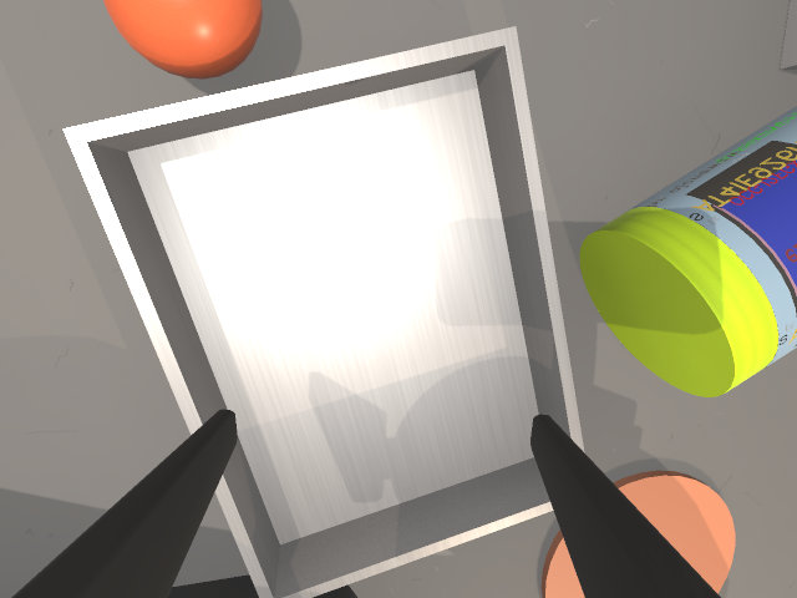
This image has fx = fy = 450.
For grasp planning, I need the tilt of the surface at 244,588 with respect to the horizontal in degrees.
90
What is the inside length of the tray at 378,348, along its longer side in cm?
15.5
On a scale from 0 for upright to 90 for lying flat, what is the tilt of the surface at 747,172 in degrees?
22
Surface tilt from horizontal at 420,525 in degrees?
90
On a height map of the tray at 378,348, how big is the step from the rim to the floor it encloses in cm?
2.6
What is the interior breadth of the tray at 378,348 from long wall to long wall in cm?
11.7
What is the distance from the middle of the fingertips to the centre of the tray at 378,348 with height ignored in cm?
1.1
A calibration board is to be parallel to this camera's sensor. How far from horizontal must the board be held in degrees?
16
